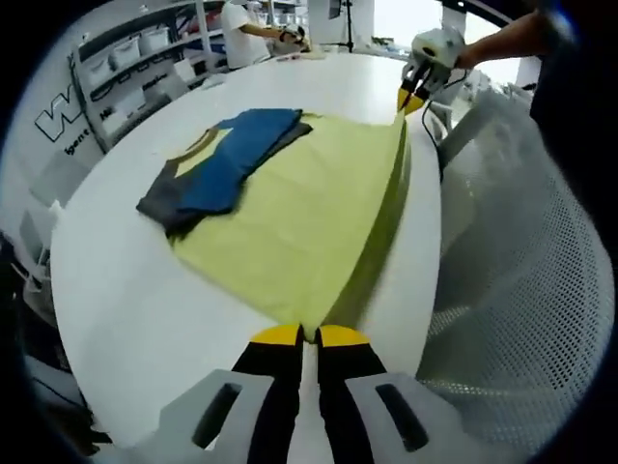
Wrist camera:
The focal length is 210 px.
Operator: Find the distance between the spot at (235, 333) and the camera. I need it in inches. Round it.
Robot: I'd estimate 6 inches.
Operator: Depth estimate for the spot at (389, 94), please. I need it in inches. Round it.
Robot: I'd say 19 inches.
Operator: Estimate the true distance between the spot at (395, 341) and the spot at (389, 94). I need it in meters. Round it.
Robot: My estimate is 0.63 meters.
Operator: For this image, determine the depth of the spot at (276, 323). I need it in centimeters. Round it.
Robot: Close to 16 centimeters.
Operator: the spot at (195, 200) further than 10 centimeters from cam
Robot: Yes.
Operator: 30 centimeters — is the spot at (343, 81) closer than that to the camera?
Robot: No.
